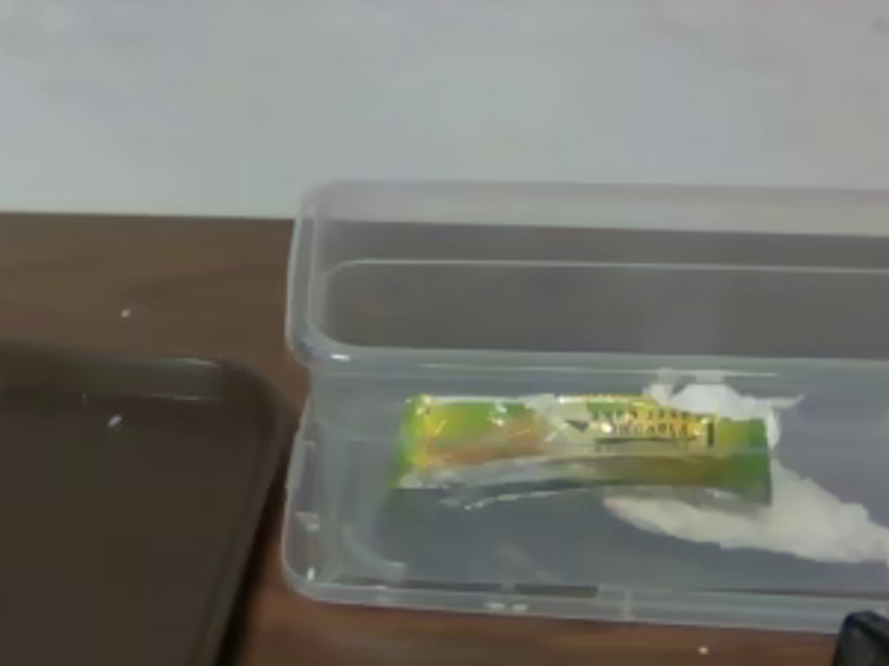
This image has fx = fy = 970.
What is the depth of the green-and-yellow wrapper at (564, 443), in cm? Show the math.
Physical span ≈ 12.8 cm
Endpoints: (402, 438), (770, 451)
Span in the image = sqrt((770 - 402)^2 + (451 - 438)^2) = 368 px
Depth = focal length * physical span / span in the image = 970 * 12.8 / 368 = 33.7 cm
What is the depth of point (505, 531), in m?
0.345
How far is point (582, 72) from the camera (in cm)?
55.1
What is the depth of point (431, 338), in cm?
38.4
